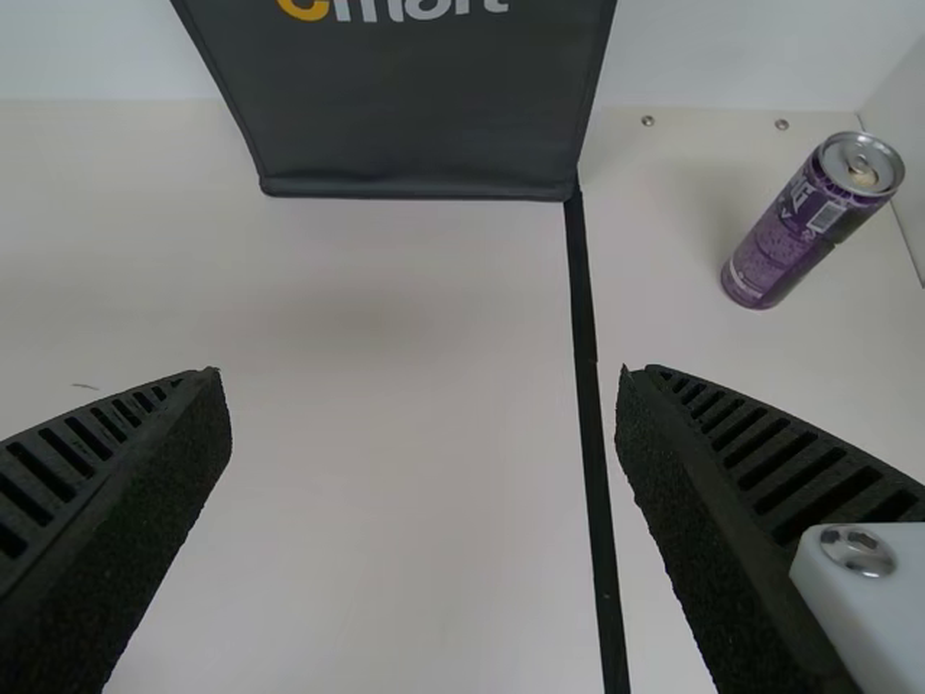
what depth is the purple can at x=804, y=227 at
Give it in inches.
About 15.6 inches from the camera.
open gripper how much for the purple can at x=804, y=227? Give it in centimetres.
roughly 5.4 centimetres
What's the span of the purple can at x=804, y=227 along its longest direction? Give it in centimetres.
Approximately 15.6 centimetres.
